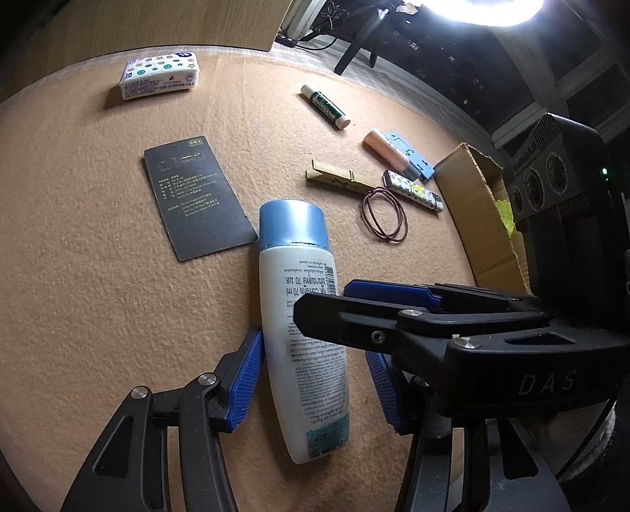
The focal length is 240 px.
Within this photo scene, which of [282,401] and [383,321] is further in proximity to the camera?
[282,401]

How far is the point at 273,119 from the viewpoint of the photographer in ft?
0.612

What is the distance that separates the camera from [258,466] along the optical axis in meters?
0.098

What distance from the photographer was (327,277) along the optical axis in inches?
4.83

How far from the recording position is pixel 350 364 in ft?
0.469

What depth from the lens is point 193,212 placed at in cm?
13.1

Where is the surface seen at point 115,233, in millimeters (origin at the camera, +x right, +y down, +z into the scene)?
(-117, -21, 105)

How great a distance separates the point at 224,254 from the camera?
132 mm

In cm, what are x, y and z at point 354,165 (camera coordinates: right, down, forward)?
(3.6, -9.7, 20.9)

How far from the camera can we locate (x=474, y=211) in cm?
23.0

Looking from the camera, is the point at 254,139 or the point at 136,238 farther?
the point at 254,139

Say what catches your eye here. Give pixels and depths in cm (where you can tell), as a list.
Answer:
- blue stand (410, 156)
- patterned tube (414, 191): 22.0 cm
- green lip balm (325, 106): 21.1 cm
- tissue pack (160, 79)
- clothespin (341, 181): 18.3 cm
- black card (197, 205): 13.3 cm

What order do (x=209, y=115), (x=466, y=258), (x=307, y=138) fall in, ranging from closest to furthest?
(x=209, y=115) < (x=307, y=138) < (x=466, y=258)

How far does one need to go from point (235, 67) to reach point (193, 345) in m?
0.286

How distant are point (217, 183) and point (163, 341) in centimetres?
10.3

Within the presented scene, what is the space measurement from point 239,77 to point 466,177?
0.279 m

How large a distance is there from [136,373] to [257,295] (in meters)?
0.082

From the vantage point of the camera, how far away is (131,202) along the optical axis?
0.114 m
